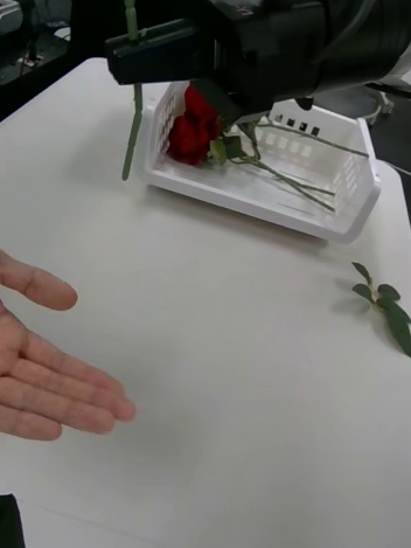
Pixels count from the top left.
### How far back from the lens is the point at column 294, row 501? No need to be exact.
0.43 m

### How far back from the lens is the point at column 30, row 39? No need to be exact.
2.23 m

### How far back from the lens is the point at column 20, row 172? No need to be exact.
0.67 m

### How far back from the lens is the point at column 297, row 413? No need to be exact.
0.50 m

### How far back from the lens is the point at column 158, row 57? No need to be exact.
0.29 m

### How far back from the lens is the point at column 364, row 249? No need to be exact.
0.75 m

